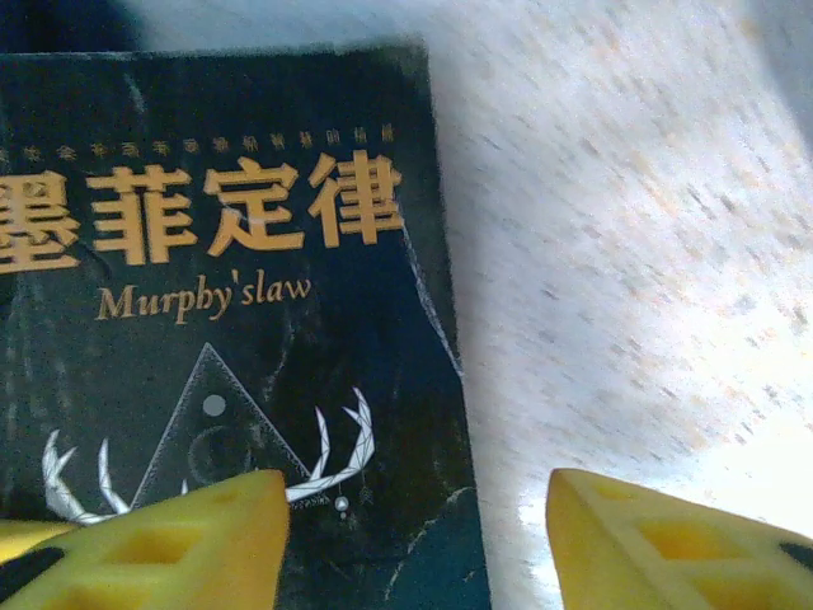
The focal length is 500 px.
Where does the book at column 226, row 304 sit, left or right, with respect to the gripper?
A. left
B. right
A. left
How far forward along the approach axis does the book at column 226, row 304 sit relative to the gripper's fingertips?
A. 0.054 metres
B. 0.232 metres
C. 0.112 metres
A. 0.054 metres
